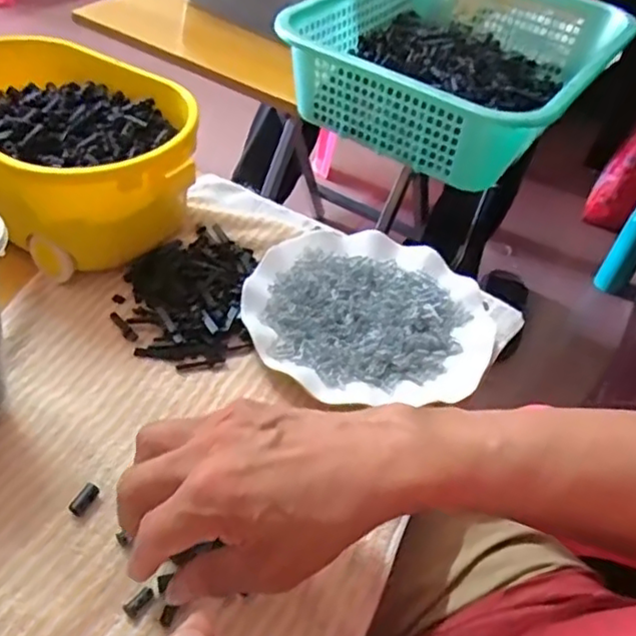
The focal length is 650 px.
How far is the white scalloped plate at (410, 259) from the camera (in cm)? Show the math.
Endpoints: (241, 319), (494, 319)
True span ≈ 19.1 cm
Apparent span = 494 - 241 = 253 px
Depth = focal length * true span / apparent span = 650 * 19.1 / 253 = 49.1 cm
